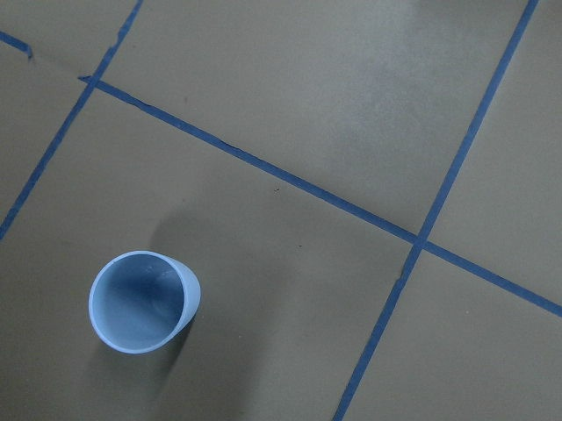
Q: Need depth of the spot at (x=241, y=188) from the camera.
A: Approximately 43.6 cm
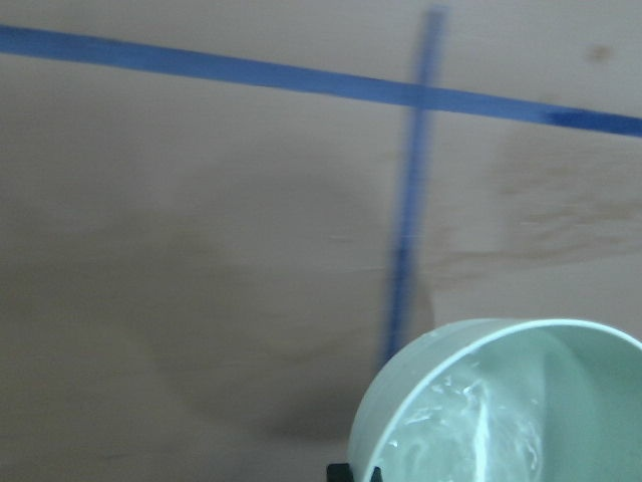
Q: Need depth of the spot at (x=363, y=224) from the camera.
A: Approximately 21.9 cm
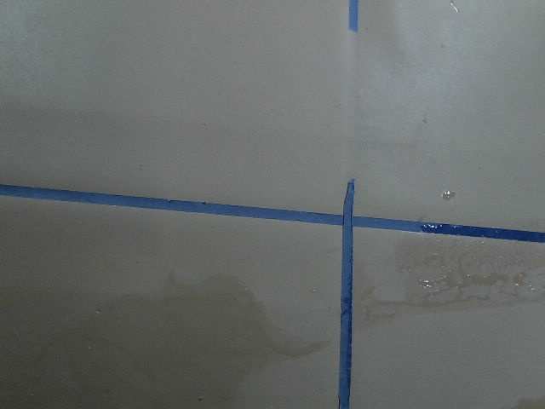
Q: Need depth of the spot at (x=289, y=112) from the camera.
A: Approximately 39.0 cm
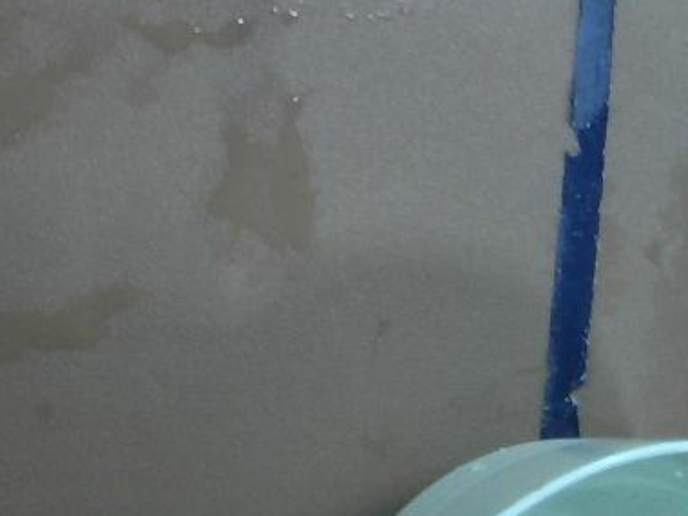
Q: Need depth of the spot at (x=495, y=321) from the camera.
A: Approximately 19.5 cm
